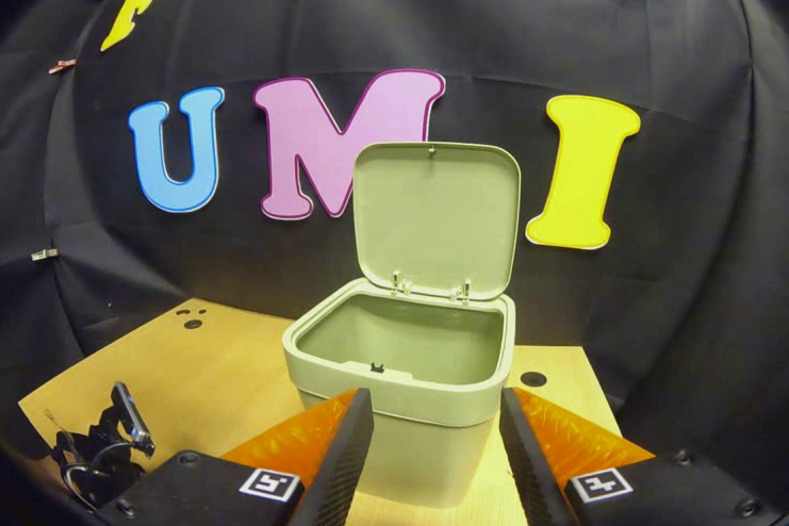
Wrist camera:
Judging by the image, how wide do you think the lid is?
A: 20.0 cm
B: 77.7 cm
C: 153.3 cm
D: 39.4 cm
A
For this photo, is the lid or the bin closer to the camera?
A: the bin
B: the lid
A
